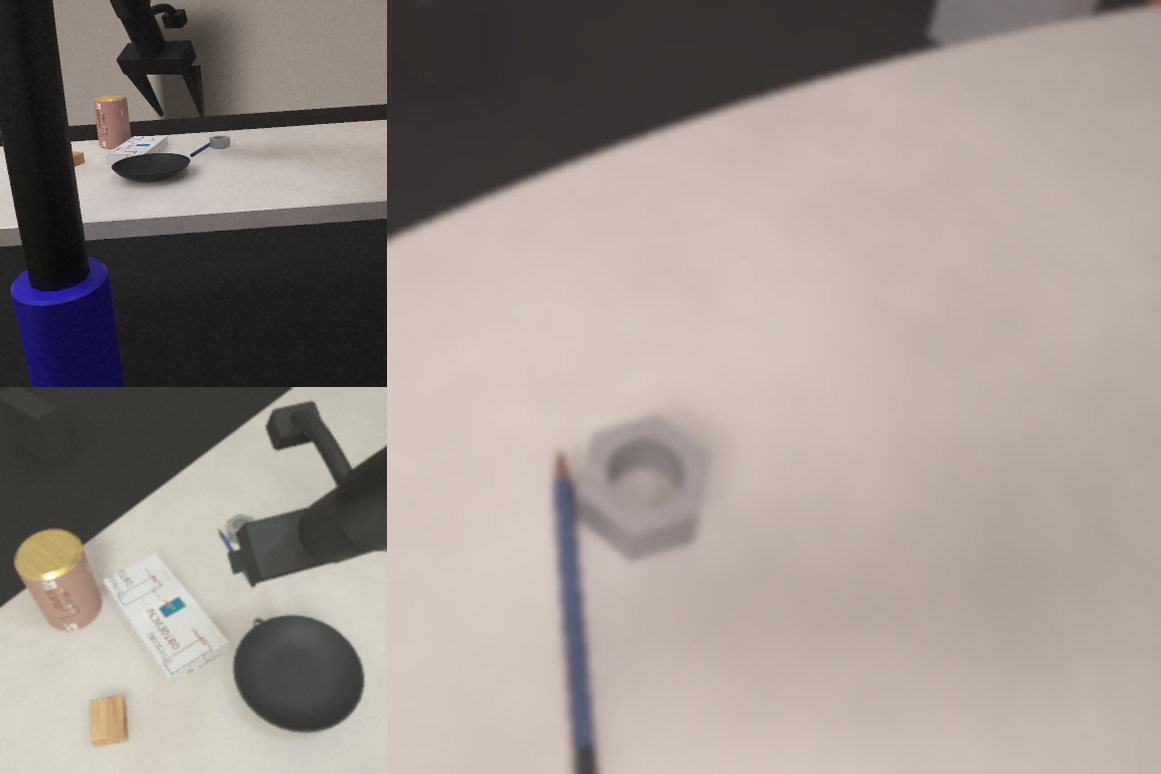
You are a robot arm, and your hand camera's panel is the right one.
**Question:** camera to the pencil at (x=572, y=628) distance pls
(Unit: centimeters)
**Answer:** Maybe 23.3 cm.

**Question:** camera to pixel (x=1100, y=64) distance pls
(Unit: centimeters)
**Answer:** Maybe 51.2 cm.

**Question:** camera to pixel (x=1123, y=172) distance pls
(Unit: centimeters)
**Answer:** Maybe 43.7 cm.

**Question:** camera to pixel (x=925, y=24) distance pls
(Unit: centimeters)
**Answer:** Maybe 191.3 cm.

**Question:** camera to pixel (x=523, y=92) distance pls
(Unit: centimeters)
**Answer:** Maybe 151.8 cm.

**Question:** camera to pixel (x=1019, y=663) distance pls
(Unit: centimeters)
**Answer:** Maybe 25.9 cm.

